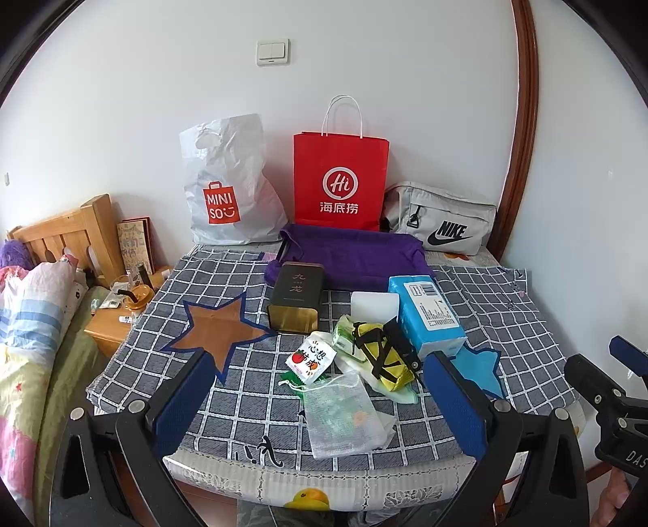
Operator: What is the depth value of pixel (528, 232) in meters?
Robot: 0.599m
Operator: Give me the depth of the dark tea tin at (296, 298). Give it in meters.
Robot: 0.380m
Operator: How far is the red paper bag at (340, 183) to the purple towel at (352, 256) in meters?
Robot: 0.181m
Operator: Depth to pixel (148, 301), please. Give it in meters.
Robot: 0.498m
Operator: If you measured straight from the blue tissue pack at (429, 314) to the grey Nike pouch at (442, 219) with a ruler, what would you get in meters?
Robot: 0.350m
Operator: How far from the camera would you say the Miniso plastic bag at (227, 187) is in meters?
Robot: 0.487m
